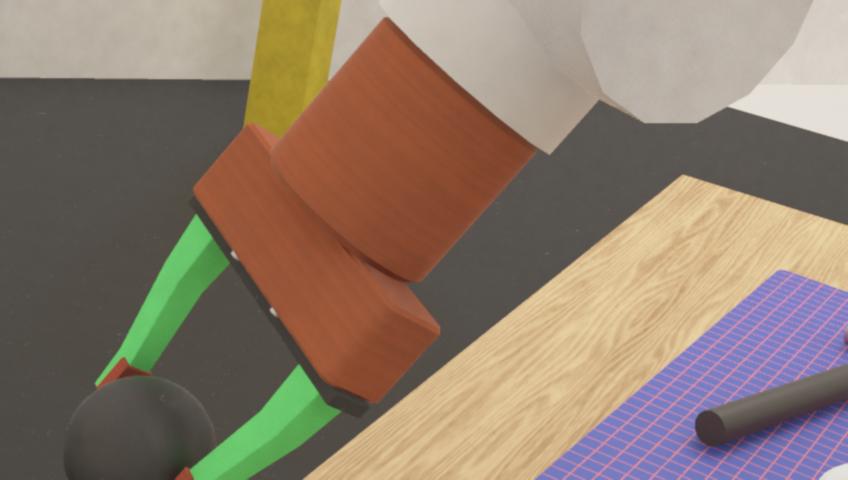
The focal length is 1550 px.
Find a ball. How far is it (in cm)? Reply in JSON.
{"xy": [137, 432], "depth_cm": 55.3}
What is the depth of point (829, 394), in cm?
110.9
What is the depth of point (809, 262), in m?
1.430
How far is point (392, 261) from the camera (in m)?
0.532
